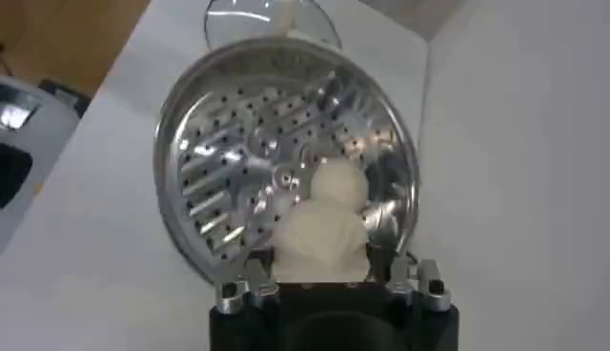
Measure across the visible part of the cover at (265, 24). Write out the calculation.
True size ≈ 27.2 cm
Opposite edges: (204, 25), (332, 23)
Apparent size = √((332 − 204)² + (25 − 23)²) = 128 px
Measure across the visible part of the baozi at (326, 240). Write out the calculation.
True size ≈ 6.2 cm
Opposite edges: (273, 240), (366, 240)
Apparent size = 366 − 273 = 93 px
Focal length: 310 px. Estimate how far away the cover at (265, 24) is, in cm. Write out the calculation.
Distance from the camera = focal length × true size ÷ apparent size = 310 × 27.2 ÷ 128 = 65.9 cm
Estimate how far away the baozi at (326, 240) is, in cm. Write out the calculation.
Distance from the camera = focal length × true size ÷ apparent size = 310 × 6.2 ÷ 93 = 20.7 cm
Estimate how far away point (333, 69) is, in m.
0.39
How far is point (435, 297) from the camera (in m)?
0.12
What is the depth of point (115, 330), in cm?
40.1
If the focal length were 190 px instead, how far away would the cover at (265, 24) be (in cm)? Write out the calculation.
Distance from the camera = focal length × true size ÷ apparent size = 190 × 27.2 ÷ 128 = 40.4 cm
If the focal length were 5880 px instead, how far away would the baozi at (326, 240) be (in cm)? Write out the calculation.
Distance from the camera = focal length × true size ÷ apparent size = 5880 × 6.2 ÷ 93 = 392.0 cm
